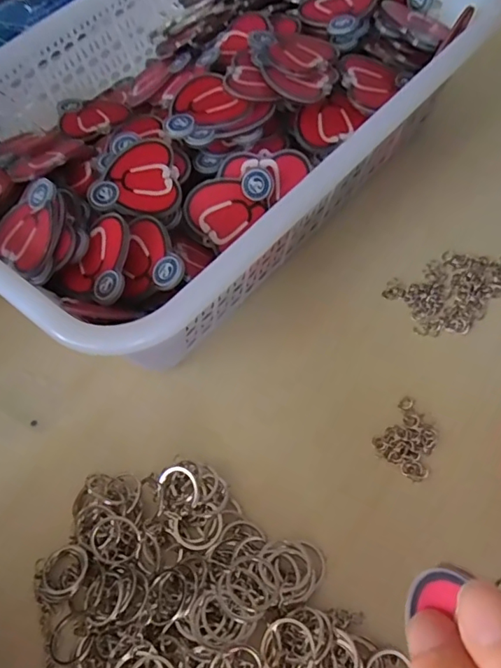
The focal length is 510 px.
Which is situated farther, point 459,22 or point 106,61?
point 106,61

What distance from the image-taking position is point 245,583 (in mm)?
227

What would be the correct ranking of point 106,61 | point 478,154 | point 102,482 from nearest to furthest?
point 102,482 < point 106,61 < point 478,154

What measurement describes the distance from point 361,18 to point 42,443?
0.335 m

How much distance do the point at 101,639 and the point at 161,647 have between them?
0.030m

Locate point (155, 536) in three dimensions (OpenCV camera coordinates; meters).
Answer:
(-0.048, 0.103, 0.249)

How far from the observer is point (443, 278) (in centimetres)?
33.1

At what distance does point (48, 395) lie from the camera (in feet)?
1.008

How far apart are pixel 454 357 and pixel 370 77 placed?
18.0 centimetres

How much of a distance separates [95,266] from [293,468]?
15.4cm

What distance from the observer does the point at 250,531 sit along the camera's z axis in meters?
0.253

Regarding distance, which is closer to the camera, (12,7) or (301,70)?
(301,70)

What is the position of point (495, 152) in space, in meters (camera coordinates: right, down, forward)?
(0.303, -0.222, 0.680)

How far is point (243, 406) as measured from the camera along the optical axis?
0.295 meters

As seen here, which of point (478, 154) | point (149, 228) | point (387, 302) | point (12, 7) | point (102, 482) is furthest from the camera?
point (478, 154)

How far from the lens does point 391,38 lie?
0.357 metres

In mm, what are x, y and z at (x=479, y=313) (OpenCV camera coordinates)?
(136, -10, 314)

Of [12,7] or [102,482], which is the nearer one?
[102,482]

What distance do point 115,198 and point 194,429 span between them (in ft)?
0.463

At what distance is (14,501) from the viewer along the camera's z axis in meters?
0.269

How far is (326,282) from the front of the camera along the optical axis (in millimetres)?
337

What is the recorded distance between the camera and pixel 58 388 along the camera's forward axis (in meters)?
0.310

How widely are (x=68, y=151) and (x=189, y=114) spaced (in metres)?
0.084
